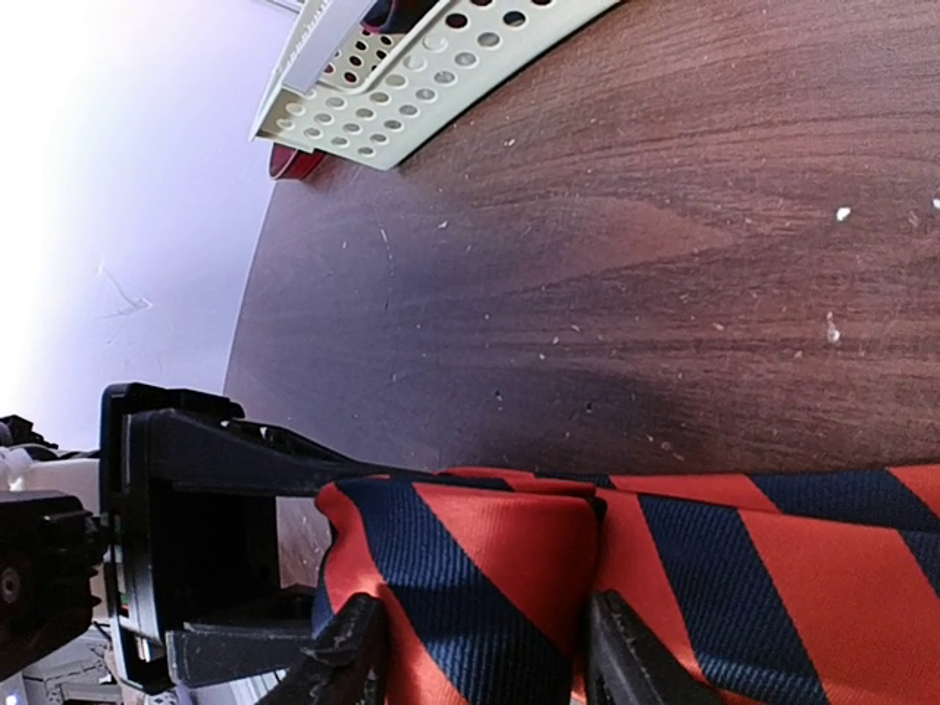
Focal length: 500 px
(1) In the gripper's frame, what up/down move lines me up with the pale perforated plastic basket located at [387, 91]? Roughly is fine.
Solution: up by 11 cm
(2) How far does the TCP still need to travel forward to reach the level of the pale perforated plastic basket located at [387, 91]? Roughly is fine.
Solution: 16 cm
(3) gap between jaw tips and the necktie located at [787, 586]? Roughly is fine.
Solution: 6 cm
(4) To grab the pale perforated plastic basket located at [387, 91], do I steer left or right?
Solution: left
